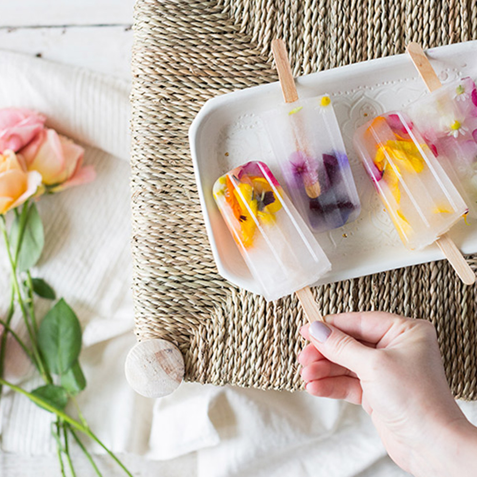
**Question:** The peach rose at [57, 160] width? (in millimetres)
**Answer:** About 43 millimetres

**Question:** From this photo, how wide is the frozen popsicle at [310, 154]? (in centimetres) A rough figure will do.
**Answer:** About 4 centimetres

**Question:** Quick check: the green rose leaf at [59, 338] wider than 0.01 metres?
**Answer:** Yes

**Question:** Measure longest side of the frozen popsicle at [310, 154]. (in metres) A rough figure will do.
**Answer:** About 0.12 metres

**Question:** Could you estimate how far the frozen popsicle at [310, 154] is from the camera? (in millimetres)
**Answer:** About 541 millimetres

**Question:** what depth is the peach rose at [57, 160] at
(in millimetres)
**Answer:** About 724 millimetres

